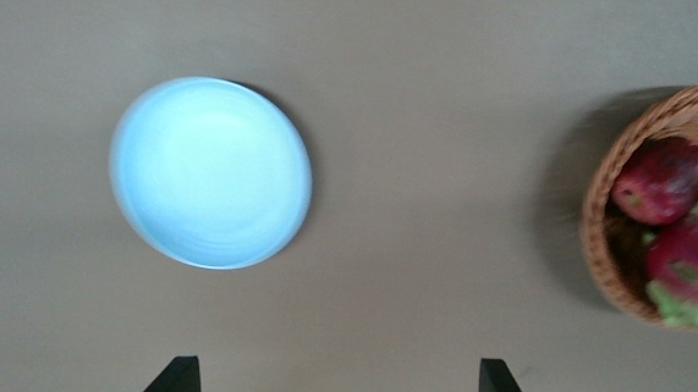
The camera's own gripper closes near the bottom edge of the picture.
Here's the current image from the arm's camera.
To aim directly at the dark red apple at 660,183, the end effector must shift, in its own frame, up.
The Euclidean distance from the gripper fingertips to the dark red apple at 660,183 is 15.0 inches.
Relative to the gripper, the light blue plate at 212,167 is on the left.
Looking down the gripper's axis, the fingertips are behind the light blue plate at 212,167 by 13.3 inches.
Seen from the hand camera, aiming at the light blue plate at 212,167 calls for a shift up.
